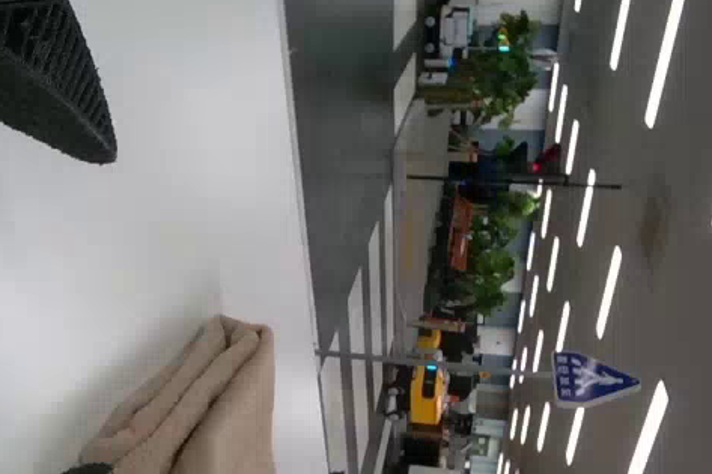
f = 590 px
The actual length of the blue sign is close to 0.5 m.
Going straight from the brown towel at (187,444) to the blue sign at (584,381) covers 3.4 m.
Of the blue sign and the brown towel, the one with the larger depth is the blue sign.
